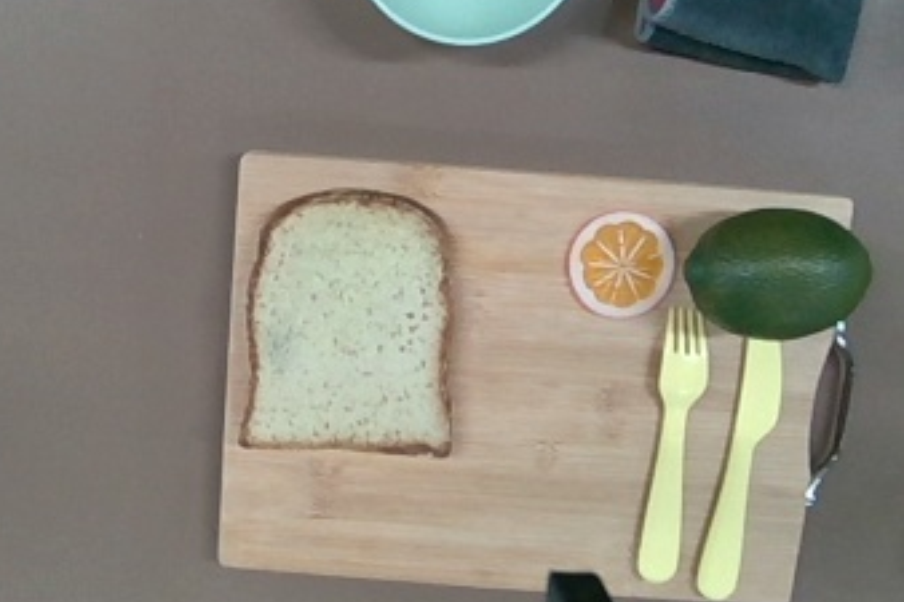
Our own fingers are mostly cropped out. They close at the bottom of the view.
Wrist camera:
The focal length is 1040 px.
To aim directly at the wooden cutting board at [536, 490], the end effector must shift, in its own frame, down.
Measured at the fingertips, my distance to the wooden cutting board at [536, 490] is 44.6 cm.
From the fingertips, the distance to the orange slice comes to 42.7 cm.
